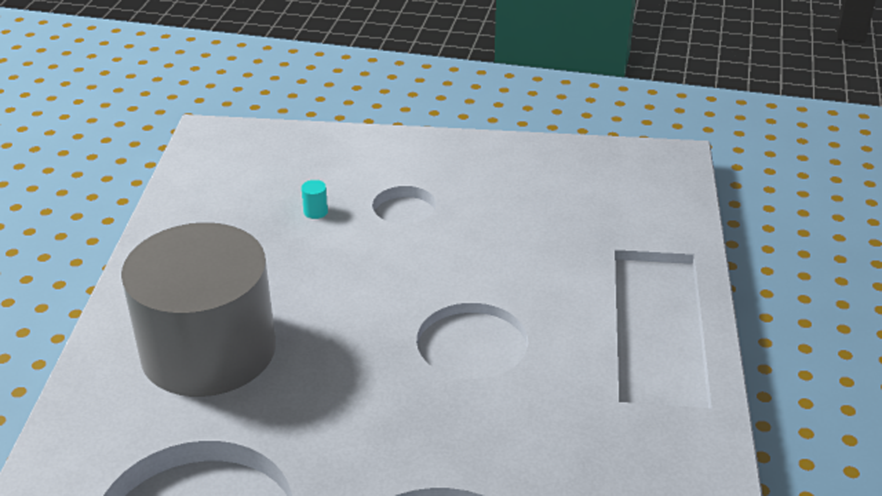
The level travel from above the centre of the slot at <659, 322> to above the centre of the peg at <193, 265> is 11.6 centimetres.
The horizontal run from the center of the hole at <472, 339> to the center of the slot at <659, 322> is 4.9 centimetres.
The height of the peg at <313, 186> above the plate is 0.9 centimetres.
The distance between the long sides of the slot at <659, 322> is 2.2 centimetres.
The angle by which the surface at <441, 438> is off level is 0°.
